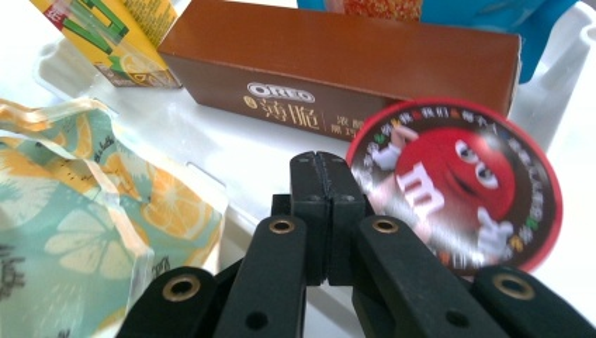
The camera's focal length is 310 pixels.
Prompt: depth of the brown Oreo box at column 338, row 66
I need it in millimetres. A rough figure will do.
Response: 151

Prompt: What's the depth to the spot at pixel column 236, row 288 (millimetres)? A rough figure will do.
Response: 55

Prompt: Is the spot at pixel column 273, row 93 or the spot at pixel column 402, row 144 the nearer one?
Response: spot at pixel column 402, row 144

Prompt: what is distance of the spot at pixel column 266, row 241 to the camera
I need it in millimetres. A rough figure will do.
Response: 68

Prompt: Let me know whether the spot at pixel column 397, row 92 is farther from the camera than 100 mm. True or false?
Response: True

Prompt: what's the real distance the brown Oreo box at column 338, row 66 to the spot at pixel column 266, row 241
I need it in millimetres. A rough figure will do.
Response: 110

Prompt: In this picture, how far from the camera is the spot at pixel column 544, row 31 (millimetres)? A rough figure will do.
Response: 144

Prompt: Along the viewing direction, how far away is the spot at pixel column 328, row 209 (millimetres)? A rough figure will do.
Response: 80

